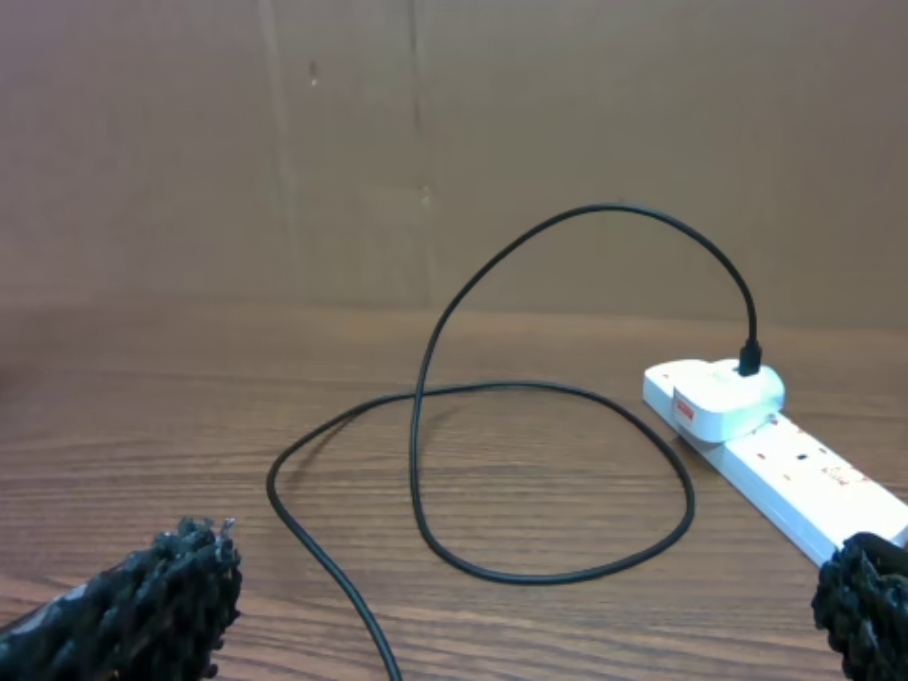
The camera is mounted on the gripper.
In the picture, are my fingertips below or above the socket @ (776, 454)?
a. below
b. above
a
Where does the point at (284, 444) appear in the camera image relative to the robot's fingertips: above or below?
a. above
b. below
a
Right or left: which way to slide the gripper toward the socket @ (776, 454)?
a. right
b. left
a
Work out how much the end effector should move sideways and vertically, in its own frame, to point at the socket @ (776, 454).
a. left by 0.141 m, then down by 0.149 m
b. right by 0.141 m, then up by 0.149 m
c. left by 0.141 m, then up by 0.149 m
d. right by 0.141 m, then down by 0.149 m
d
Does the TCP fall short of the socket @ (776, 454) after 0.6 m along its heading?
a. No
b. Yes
a
